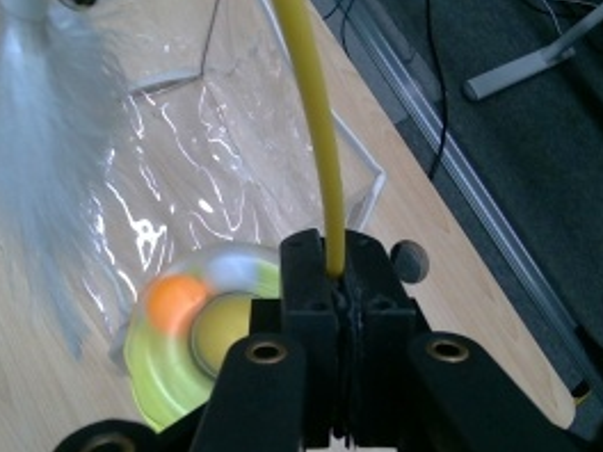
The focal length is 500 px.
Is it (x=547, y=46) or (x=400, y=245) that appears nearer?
(x=400, y=245)

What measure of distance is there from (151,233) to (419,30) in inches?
52.69

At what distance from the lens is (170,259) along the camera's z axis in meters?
0.465

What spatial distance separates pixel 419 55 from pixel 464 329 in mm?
1173

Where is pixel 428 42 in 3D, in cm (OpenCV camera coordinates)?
(38.8, -56.5, 154.5)

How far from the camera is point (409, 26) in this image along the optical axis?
1543mm

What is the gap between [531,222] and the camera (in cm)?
146.1

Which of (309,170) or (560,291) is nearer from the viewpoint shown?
(309,170)

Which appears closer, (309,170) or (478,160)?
(309,170)

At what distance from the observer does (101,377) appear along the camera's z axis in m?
0.418

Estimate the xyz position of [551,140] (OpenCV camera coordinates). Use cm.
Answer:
(78.0, -26.7, 157.4)

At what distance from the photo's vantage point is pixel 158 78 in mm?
511

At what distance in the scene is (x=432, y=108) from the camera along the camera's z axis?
147.7 cm

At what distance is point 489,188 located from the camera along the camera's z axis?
1453 millimetres

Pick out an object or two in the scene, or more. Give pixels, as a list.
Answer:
- feather (39, 156)

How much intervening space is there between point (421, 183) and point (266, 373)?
54.0cm

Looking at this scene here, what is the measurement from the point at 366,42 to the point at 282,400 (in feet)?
5.044

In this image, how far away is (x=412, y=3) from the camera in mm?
1571
